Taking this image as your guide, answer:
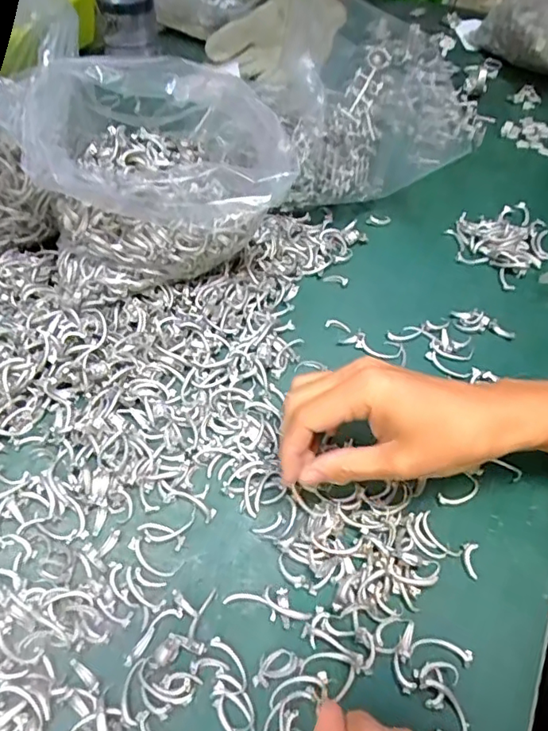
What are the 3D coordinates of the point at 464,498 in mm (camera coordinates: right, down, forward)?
(116, 81, 341)

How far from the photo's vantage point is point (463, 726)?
0.274 meters

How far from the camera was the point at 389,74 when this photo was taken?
0.627 m

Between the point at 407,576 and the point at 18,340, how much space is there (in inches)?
11.51

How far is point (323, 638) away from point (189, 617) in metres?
0.072

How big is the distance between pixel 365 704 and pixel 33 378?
0.274m

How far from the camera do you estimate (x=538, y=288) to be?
452 millimetres

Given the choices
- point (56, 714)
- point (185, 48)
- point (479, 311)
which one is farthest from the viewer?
point (185, 48)

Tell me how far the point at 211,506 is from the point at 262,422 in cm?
6.5

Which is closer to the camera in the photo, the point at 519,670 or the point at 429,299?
the point at 519,670

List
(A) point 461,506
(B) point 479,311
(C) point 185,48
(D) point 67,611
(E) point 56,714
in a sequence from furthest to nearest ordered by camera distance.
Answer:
(C) point 185,48 > (B) point 479,311 > (A) point 461,506 > (D) point 67,611 > (E) point 56,714

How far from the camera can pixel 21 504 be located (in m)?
0.333

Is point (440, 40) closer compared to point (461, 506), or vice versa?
point (461, 506)

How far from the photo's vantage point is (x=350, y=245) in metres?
0.469

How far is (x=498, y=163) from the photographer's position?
0.542 meters

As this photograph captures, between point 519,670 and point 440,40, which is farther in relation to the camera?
point 440,40

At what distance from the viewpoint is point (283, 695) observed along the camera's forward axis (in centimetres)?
28.0

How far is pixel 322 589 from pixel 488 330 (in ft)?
0.753

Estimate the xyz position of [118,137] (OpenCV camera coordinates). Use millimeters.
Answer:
(-104, -152, 375)

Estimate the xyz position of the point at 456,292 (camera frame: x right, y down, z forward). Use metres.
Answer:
(0.145, -0.058, 0.445)

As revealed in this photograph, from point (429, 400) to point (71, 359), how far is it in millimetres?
239

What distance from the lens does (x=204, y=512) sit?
33.6cm

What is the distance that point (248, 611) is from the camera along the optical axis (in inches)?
12.01
